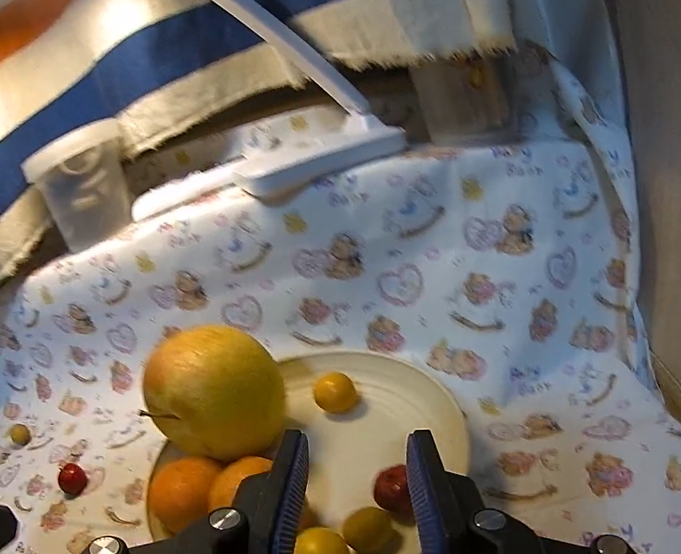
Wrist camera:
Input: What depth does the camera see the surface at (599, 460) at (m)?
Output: 0.190
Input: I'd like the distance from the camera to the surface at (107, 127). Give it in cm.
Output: 31.5
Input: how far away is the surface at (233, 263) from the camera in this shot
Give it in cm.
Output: 31.6
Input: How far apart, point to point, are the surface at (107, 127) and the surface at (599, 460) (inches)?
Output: 18.1
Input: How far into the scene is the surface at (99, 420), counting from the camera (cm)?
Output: 32.9
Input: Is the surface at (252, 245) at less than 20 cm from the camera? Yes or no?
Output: No.
